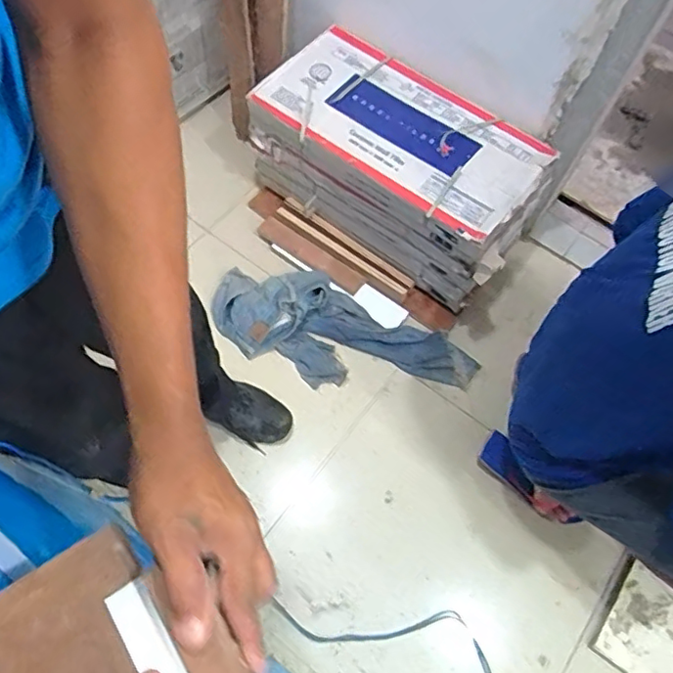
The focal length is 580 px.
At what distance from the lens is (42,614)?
375 millimetres

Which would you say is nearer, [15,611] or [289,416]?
[15,611]

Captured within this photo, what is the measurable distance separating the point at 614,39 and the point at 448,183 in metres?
0.362

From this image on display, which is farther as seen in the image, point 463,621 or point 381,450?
point 381,450

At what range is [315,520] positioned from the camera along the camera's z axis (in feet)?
3.906

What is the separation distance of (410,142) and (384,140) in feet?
0.201

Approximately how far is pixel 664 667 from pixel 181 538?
44.17 inches

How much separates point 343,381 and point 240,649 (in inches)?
37.98

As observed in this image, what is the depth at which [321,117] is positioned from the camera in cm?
123.7

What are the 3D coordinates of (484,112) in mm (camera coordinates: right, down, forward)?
(318, -482, 1245)

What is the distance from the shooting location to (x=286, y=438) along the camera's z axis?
125.8 centimetres

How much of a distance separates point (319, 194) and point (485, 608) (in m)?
0.956

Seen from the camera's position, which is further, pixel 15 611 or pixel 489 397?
pixel 489 397

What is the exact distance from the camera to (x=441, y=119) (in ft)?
4.039

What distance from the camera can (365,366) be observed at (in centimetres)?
133.1

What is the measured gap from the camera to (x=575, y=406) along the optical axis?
85.3 centimetres

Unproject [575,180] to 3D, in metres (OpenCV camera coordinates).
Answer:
(0.624, -0.407, 1.513)

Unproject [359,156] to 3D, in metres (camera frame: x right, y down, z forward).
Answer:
(0.048, -0.373, 1.199)

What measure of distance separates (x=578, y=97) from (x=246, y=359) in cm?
86.6

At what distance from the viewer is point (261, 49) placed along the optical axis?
54.21 inches

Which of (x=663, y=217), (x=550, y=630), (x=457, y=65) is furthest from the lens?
(x=457, y=65)

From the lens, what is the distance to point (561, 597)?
1.136 metres

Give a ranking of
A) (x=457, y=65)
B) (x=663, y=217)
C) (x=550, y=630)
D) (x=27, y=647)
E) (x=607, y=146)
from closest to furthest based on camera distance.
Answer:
(x=27, y=647) < (x=663, y=217) < (x=550, y=630) < (x=457, y=65) < (x=607, y=146)
